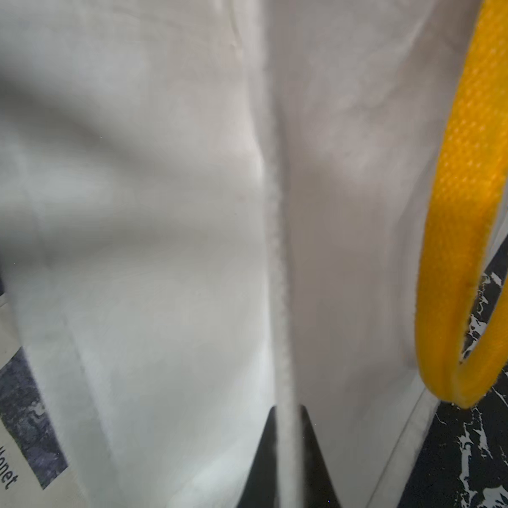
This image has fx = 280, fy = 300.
Query: In the camera on the hand, the yellow handle is how much up or down from the gripper center line, in metres? Leave out the unit. Count up as positive.
Result: +0.090
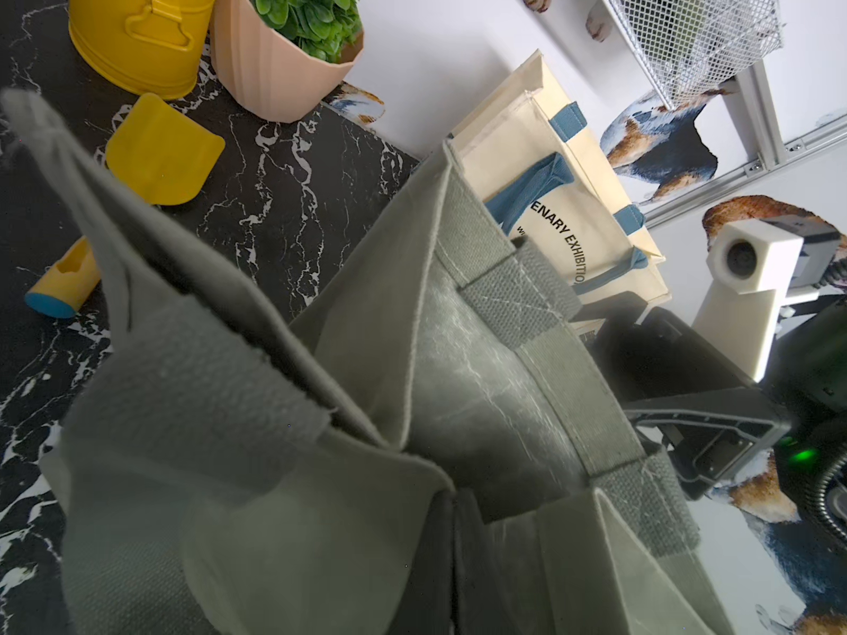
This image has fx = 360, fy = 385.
Query: In the camera on the hand, the bag at column 538, row 170 is how much up or down from the gripper center line, in metres? Leave out the unit. Positive means up.
Result: +0.039
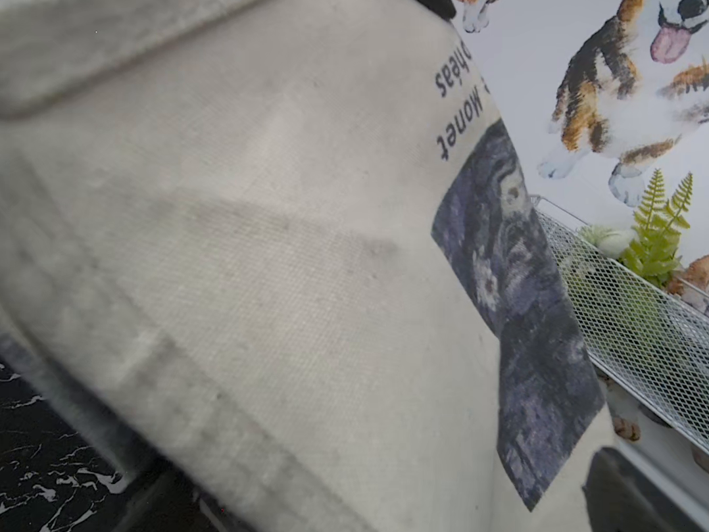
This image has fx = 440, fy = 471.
Query: In the camera on the hand, the canvas bag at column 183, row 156 is how much up or down from the gripper center line, in metres? Leave out the unit. Positive means up.
Result: +0.059
